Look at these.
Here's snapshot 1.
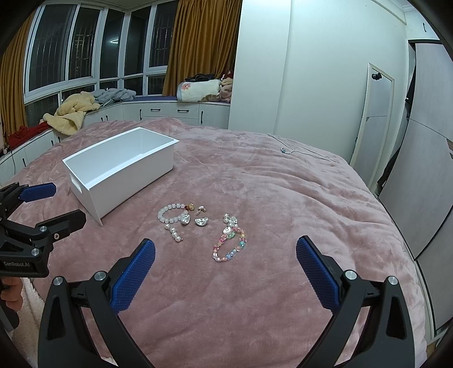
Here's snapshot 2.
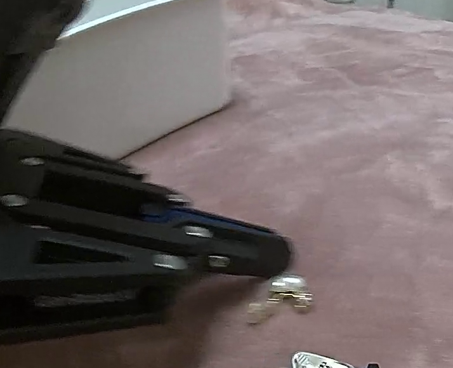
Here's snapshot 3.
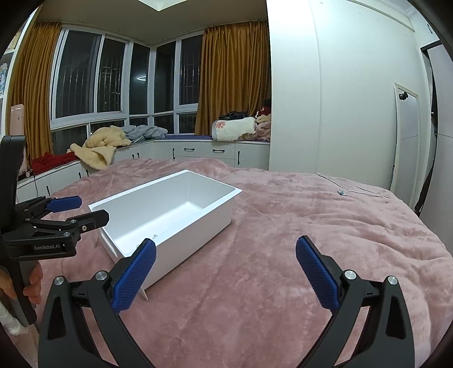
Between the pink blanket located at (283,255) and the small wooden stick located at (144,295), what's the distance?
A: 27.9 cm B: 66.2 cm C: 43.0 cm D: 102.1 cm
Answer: A
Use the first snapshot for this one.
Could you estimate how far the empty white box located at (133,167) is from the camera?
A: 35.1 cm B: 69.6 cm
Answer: A
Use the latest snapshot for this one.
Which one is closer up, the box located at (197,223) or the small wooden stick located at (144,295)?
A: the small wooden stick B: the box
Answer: A
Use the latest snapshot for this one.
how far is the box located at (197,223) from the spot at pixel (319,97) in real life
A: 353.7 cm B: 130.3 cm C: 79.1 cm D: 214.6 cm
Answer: B
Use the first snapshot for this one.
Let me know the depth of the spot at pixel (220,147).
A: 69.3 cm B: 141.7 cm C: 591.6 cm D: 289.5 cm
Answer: A
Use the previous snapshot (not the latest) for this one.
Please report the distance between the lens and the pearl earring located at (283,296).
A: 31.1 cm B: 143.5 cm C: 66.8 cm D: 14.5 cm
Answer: D
